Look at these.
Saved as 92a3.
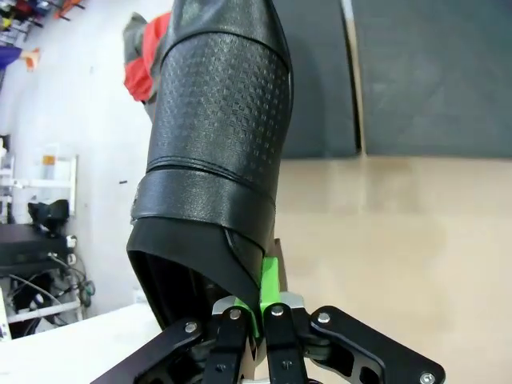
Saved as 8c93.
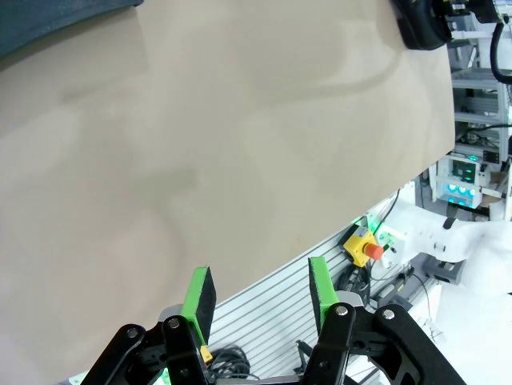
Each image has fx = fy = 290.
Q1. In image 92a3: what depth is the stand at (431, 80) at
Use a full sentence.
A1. By my estimate, the stand at (431, 80) is 24.8 cm from the camera.

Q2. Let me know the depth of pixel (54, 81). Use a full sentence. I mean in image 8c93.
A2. Pixel (54, 81) appears at a camera distance of 24.2 cm.

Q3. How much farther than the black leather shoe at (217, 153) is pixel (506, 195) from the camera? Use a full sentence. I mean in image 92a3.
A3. From the viewpoint, pixel (506, 195) is farther than the black leather shoe at (217, 153) by approximately 15.2 cm.

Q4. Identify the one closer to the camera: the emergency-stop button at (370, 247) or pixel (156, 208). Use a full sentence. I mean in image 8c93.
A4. In the comparison between the emergency-stop button at (370, 247) and pixel (156, 208), the closer to the camera is pixel (156, 208).

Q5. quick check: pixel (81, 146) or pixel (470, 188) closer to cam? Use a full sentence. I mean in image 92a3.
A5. Looking at pixel (81, 146) and pixel (470, 188), the camera sits closer to pixel (470, 188).

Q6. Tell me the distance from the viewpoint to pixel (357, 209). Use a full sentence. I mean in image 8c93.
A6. Along the camera's viewing axis, pixel (357, 209) is 52.5 cm out.

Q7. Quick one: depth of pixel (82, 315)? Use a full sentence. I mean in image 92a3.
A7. The camera sees pixel (82, 315) at a depth of 215.8 cm.

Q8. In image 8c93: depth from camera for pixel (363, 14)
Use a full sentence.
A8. Pixel (363, 14) has a depth from the camera of 42.3 cm.

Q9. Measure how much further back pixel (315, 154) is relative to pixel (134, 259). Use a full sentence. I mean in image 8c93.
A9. Subtracting the depth of pixel (134, 259) from that of pixel (315, 154) gives 10.2 cm.

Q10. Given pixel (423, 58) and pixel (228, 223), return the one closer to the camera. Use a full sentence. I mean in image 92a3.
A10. Between pixel (423, 58) and pixel (228, 223), the one that comes first in depth is pixel (228, 223).

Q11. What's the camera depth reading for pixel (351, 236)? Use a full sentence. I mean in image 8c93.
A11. Along the camera's viewing axis, pixel (351, 236) is 71.1 cm out.

